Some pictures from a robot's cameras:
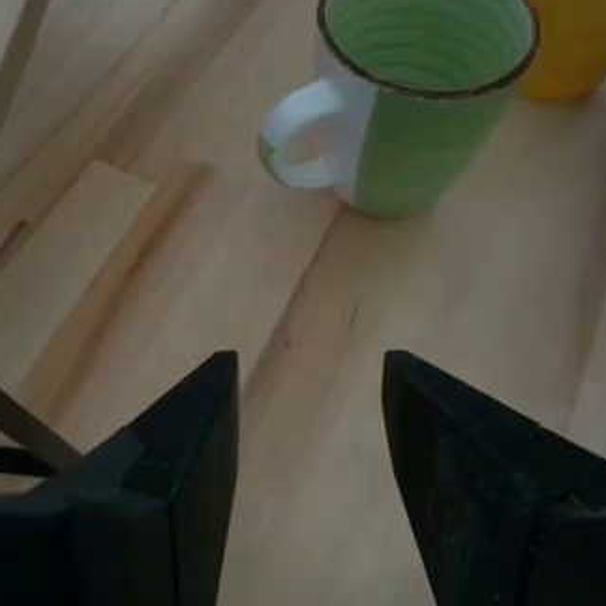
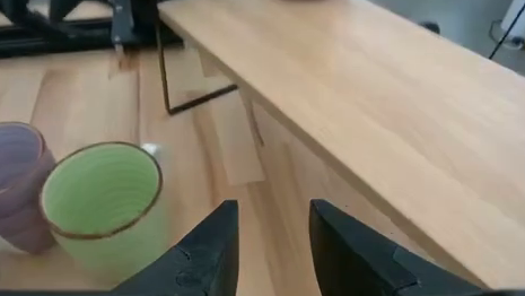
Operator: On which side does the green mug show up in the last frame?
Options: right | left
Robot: left
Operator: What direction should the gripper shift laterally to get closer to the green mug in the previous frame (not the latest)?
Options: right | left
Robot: right
